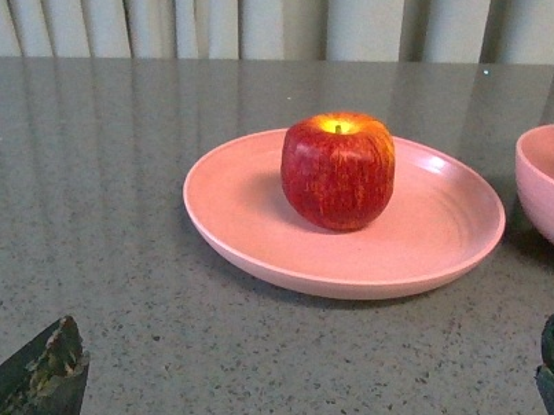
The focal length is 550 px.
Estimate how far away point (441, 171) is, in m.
0.39
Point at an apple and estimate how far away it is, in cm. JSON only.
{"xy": [337, 155], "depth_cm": 30.7}
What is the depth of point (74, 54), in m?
0.71
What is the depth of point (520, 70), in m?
0.69
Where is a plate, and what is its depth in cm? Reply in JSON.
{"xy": [440, 224], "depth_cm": 34.8}
